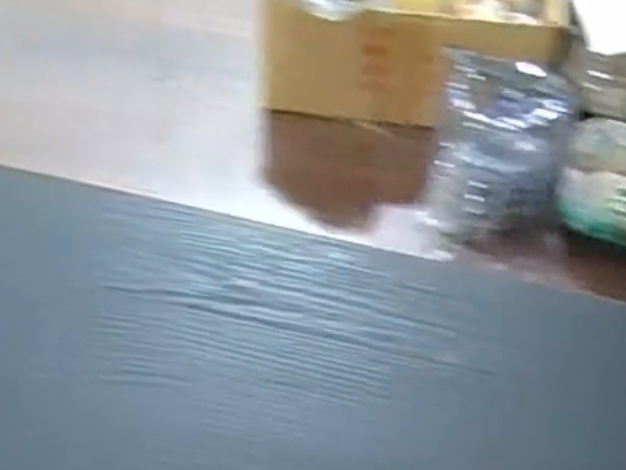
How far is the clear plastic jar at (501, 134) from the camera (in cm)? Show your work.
Edges: (499, 57), (471, 243)
Actual size ≈ 14.4 cm
Size in the image = sqrt((499 - 471)^2 + (243 - 57)^2) = 188 px
Focal length ≈ 860 px
Depth = focal length * actual size / size in the image = 860 * 14.4 / 188 = 65.9 cm
